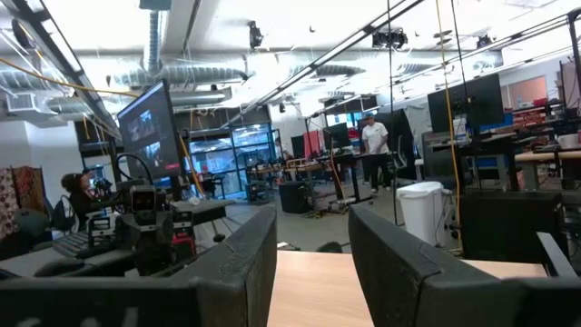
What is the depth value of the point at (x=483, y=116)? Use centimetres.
Approximately 250 centimetres.
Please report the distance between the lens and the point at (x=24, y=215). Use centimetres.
283 centimetres or so.
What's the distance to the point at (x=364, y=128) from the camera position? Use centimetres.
Estimated at 471 centimetres.
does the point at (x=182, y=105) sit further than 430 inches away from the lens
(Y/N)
N
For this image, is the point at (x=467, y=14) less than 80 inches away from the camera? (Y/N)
N
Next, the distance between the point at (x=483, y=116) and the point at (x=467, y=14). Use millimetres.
That's roughly 2849 millimetres.
